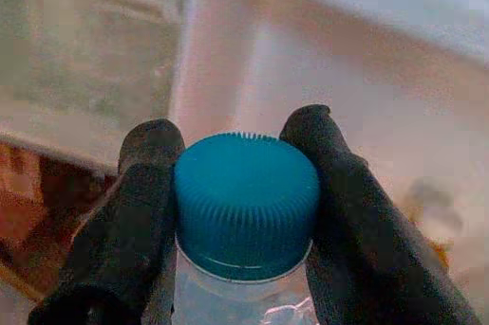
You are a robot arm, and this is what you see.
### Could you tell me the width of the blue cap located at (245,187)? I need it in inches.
about 1in

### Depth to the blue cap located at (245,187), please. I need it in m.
about 0.07m

